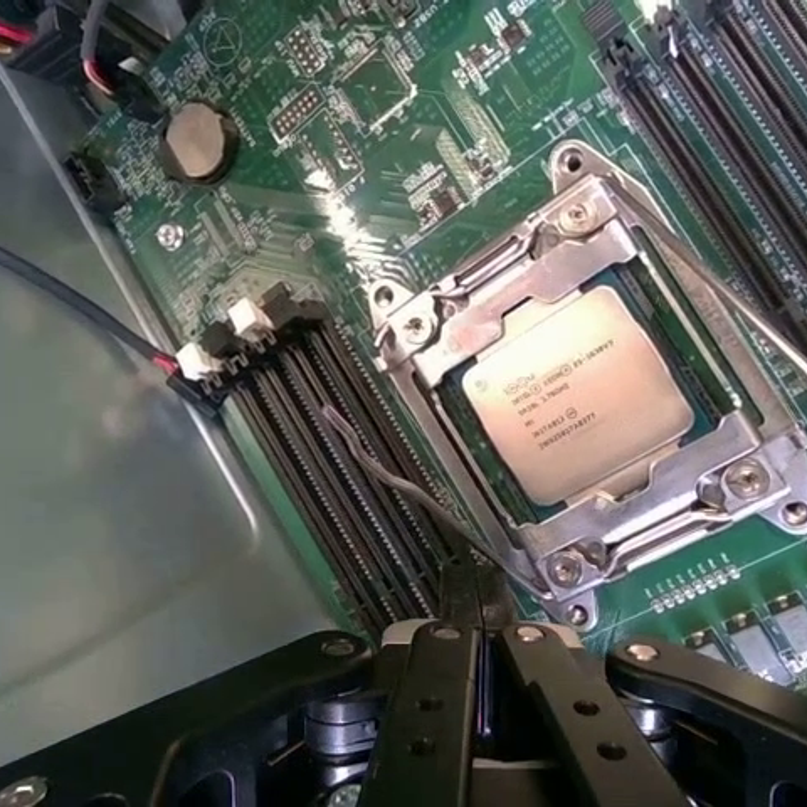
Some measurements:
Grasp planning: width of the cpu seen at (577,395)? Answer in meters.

My estimate is 0.043 m.

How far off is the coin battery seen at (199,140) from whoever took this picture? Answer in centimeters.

Approximately 18.0 cm.

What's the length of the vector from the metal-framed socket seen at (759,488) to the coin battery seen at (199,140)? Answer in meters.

It's about 0.166 m.

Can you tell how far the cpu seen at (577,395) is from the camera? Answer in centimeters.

I'd say 15.2 cm.

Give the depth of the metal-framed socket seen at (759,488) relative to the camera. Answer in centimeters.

14.2 cm, roughly.

